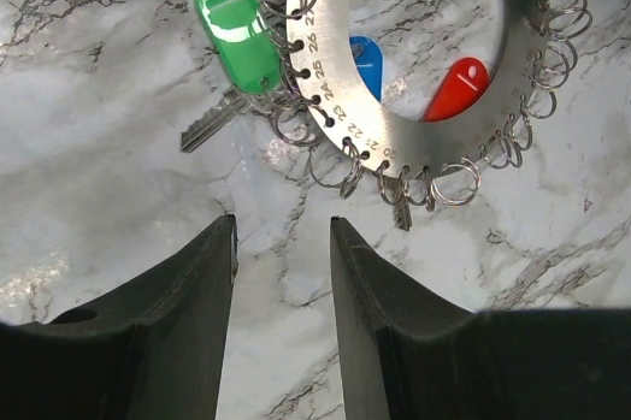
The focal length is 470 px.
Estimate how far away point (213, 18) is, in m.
0.178
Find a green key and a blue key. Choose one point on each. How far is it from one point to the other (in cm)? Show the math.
Green key: pixel (228, 5), depth ~ 17.9 cm
Blue key: pixel (366, 54), depth ~ 20.0 cm
Gap in the image plane ~ 5.7 cm
Depth gap = 20.0 - 17.9 = 2.1 cm
Total distance = sqrt(gap in the image plane**2 + depth gap**2) = sqrt(5.7**2 + 2.1**2) = 6.1 cm
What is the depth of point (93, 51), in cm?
16.9
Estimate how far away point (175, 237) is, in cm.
19.6
